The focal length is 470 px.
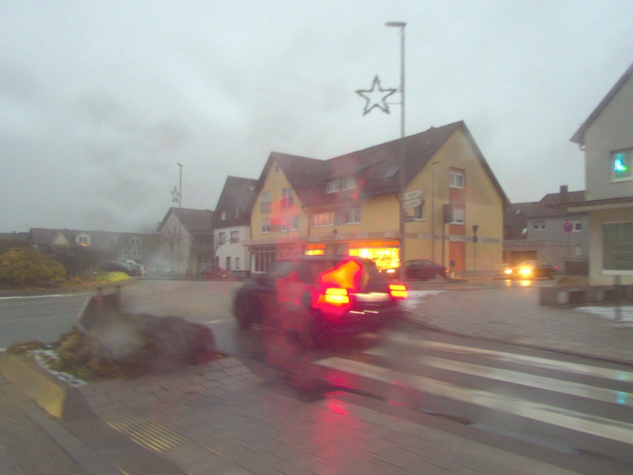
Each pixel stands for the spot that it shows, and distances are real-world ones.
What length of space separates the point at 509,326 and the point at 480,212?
3117 cm

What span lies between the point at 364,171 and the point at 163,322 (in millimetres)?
30433

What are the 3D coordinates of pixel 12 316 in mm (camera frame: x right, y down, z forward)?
(-7031, 1773, 11035)

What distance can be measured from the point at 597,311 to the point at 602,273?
12705 millimetres

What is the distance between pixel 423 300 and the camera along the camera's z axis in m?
6.98

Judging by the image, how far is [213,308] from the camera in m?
12.9

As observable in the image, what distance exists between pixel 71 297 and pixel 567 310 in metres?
14.0

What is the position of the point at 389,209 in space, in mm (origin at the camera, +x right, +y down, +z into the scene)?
(5355, -2008, 34500)

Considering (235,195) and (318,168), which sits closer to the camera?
(318,168)

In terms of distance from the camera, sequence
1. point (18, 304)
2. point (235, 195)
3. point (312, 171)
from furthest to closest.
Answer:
point (235, 195), point (312, 171), point (18, 304)

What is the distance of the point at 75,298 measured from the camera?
14.8 metres

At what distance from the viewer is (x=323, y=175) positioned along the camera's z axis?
155 ft

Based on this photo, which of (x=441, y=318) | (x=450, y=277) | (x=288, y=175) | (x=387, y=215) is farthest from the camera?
(x=288, y=175)

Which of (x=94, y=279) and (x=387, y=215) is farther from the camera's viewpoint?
(x=387, y=215)

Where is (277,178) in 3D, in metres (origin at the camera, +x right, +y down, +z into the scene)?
(-3.95, -5.85, 48.16)

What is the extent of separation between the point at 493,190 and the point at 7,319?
121 feet

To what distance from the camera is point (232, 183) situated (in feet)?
196

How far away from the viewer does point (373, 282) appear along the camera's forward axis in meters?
7.04

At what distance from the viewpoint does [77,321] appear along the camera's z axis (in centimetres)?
1022

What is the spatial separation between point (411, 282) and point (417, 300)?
1.37ft

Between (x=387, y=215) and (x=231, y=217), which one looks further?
(x=231, y=217)

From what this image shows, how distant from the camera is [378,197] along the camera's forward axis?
35529 mm

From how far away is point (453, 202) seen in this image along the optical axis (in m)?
36.6
